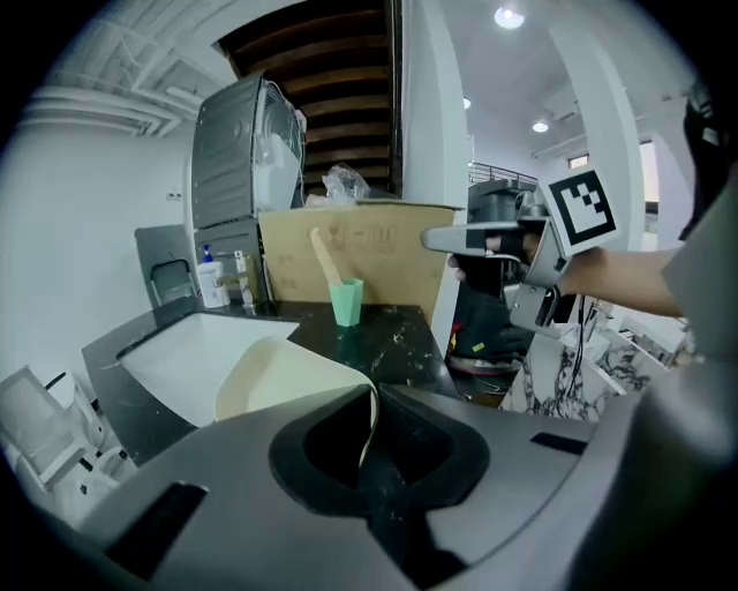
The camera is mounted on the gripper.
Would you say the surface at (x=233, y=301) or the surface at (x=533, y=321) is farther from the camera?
surface at (x=233, y=301)
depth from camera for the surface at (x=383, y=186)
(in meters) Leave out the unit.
1.880
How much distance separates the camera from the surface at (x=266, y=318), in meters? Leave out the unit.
0.417
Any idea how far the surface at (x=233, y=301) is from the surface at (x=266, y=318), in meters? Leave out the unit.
0.208
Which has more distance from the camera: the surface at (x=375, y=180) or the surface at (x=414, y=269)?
surface at (x=375, y=180)
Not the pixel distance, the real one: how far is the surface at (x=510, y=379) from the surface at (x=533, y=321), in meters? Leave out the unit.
0.910
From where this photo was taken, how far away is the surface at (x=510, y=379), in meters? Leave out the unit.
0.721
